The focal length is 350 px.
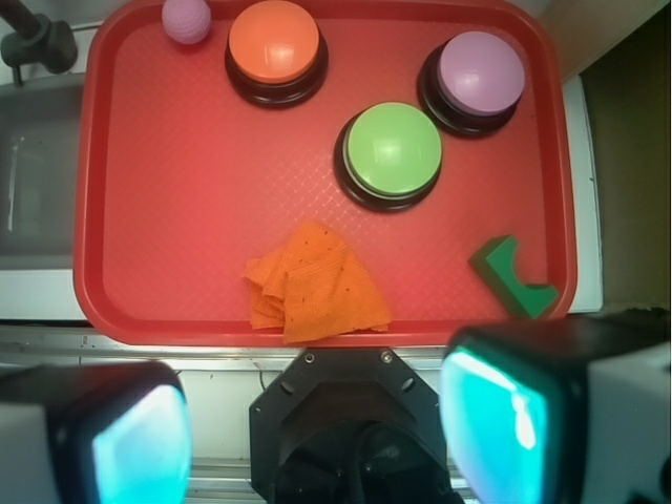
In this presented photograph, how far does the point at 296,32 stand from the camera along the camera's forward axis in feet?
0.889

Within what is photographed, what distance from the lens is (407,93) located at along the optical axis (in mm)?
302

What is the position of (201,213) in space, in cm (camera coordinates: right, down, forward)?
(-10.2, -3.7, 29.7)

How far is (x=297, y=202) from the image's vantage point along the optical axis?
29.8cm

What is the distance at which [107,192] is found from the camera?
0.297 m

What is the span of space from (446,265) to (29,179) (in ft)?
1.285

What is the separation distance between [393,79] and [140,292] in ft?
0.948

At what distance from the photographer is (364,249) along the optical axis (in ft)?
0.968

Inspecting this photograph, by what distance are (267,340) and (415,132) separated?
0.200 m

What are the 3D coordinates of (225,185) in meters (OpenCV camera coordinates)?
(-0.081, -0.062, 0.298)

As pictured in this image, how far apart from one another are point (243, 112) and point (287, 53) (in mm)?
63

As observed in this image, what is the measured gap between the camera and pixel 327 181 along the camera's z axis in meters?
0.299

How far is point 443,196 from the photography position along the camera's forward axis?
0.297 meters

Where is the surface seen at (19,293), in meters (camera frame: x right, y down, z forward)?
(-0.280, 0.034, 0.302)

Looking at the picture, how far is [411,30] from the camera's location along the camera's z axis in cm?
30.4

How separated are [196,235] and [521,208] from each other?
28.4cm

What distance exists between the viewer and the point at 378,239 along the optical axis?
296 millimetres

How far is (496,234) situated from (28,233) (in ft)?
1.394
